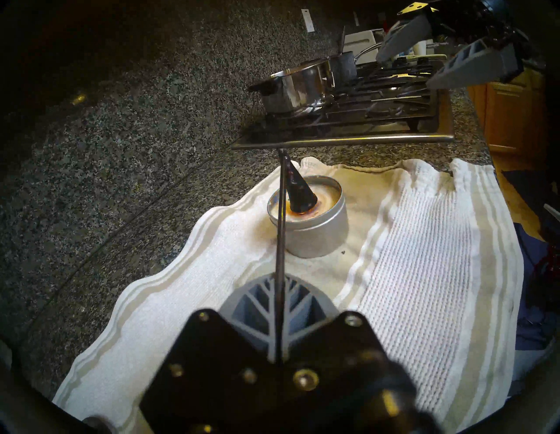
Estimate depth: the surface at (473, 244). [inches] Roughly 7in.
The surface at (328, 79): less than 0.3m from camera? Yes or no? No.
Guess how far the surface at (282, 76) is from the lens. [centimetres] Roughly 44cm.
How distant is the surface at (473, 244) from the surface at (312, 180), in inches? Roughly 7in.
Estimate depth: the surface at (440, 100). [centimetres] Roughly 40cm.
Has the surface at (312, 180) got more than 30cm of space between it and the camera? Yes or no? No.
